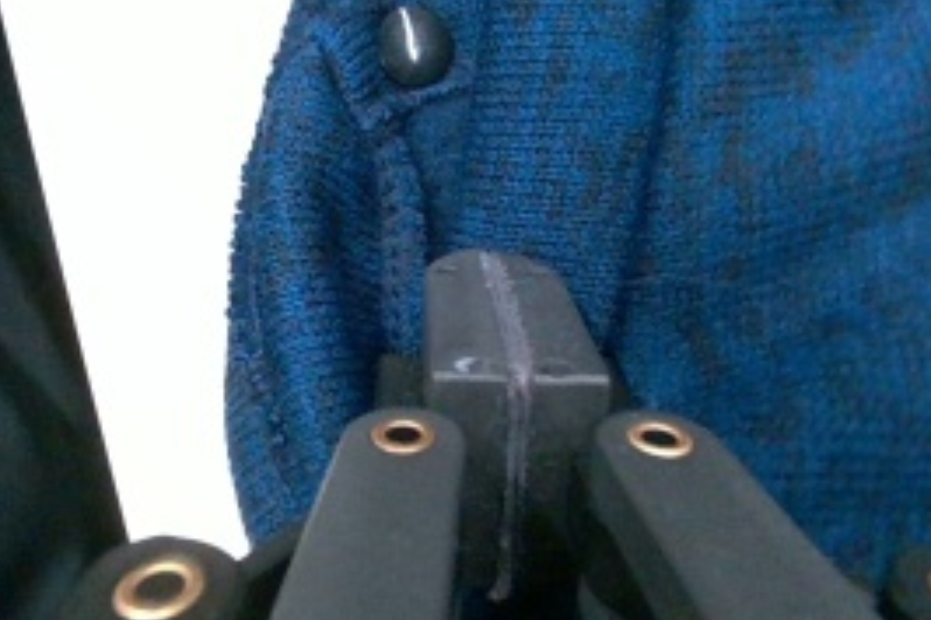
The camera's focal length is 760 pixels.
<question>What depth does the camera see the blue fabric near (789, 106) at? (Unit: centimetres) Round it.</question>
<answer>11 centimetres</answer>
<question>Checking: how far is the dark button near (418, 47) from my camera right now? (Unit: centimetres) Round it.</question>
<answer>13 centimetres</answer>
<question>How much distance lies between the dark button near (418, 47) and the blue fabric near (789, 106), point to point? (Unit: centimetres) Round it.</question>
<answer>6 centimetres</answer>
